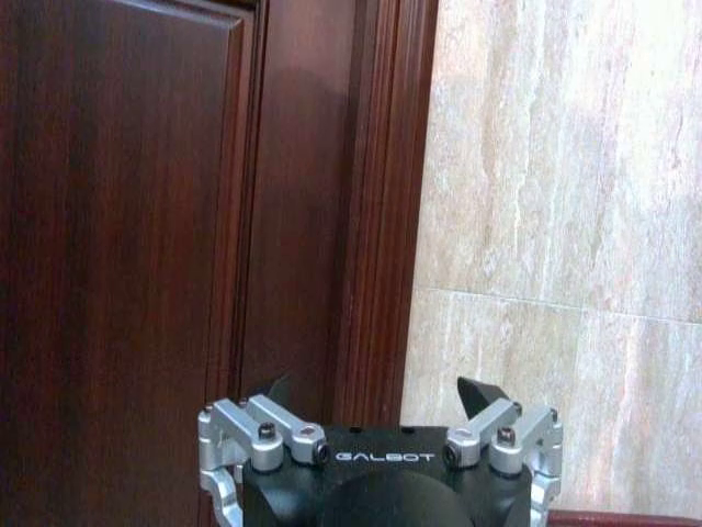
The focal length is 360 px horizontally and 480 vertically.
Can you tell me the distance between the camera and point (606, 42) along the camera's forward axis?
0.44 meters

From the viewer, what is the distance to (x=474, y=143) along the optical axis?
0.42 meters

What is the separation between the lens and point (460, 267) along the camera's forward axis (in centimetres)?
42.8

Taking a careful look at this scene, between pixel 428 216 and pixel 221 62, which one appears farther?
pixel 221 62

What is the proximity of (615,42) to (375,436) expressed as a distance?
512mm

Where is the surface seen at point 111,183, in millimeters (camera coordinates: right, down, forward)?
(-312, -78, 449)

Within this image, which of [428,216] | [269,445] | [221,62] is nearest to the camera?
[269,445]

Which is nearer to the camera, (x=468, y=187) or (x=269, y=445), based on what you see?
(x=269, y=445)

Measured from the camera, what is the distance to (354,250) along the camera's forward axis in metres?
0.40

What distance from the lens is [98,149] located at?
44.4 centimetres

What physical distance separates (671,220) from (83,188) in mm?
763

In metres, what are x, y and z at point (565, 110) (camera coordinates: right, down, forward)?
(0.256, -0.144, 0.440)

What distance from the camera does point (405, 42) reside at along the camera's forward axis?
385mm

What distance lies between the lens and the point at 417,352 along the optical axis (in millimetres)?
425

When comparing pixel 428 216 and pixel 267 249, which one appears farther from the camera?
pixel 267 249

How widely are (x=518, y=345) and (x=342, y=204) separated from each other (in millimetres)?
258

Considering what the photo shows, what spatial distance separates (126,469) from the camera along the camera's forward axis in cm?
47.6

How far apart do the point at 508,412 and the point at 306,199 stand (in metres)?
0.39

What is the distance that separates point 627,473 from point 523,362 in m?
0.20

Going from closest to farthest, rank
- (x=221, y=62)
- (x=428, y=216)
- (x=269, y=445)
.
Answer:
(x=269, y=445), (x=428, y=216), (x=221, y=62)

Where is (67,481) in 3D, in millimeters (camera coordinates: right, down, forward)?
(-381, 212, 465)

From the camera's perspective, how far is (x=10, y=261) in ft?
1.43

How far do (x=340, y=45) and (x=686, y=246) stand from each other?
509 mm
